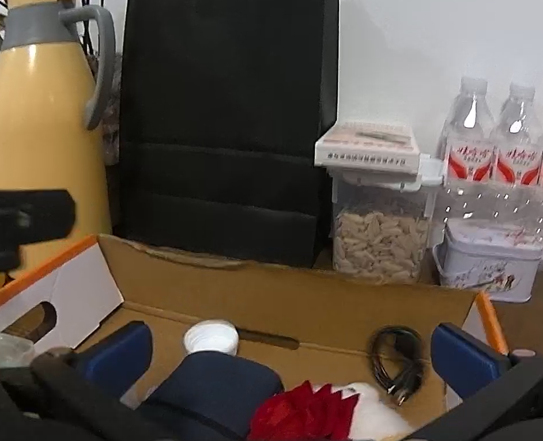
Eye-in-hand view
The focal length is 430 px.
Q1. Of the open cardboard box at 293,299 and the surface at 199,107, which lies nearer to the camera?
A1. The open cardboard box at 293,299 sits closer.

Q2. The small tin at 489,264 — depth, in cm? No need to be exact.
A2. 40 centimeters from the camera.

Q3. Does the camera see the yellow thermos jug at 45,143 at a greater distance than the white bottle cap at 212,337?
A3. Yes

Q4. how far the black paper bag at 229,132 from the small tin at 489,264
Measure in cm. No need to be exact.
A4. roughly 31 centimeters

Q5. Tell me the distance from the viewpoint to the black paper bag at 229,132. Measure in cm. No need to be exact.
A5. I'd say 46 centimeters.

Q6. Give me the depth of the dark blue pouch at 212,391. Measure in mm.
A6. That's 235 millimeters.

